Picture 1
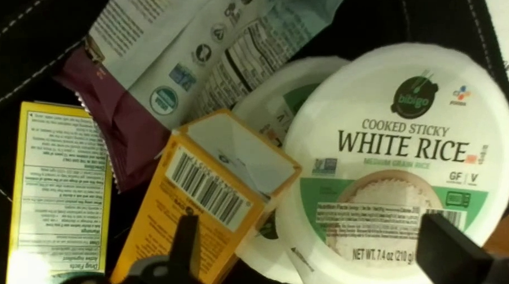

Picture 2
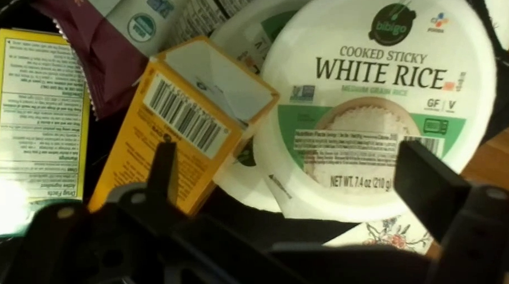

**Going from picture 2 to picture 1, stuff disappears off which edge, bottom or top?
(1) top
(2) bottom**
(2)

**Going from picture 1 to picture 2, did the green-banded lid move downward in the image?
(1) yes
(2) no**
(2)

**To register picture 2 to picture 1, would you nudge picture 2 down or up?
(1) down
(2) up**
(1)

